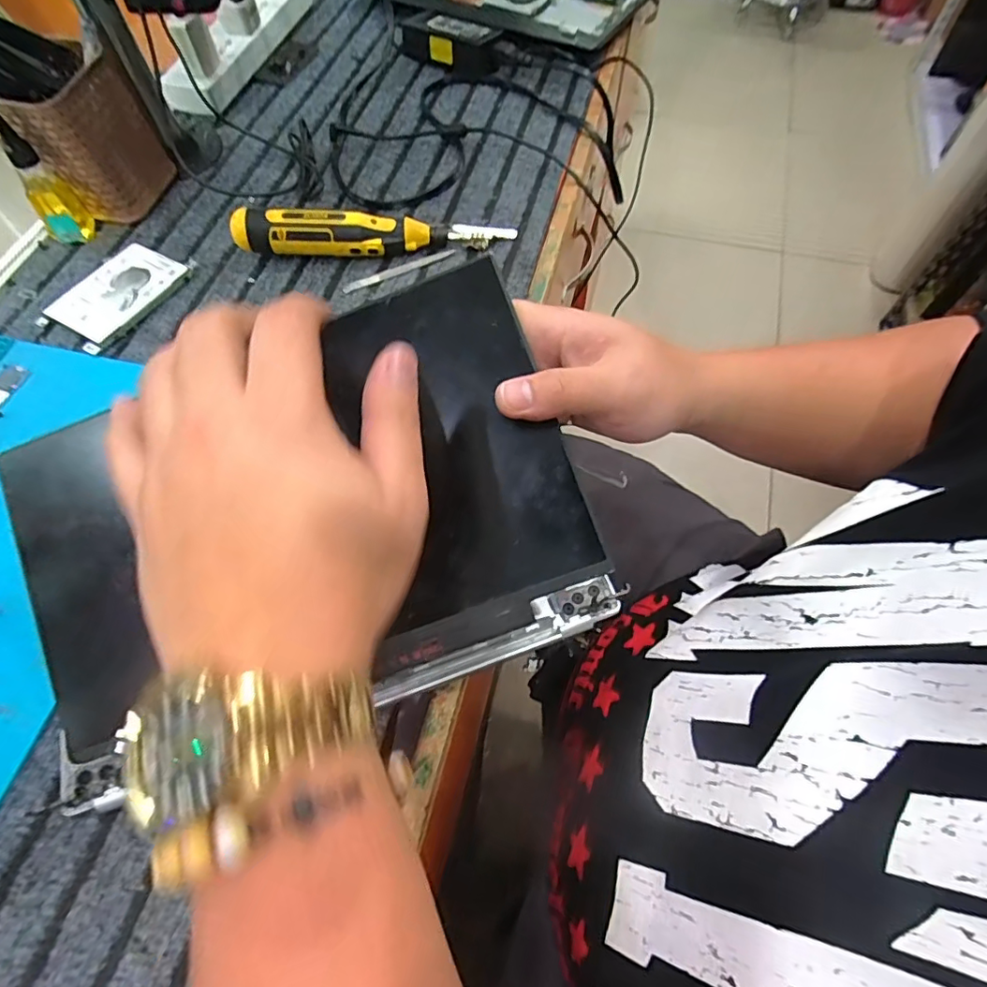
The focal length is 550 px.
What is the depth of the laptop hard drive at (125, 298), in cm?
45.9
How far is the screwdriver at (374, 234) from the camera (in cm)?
46.6
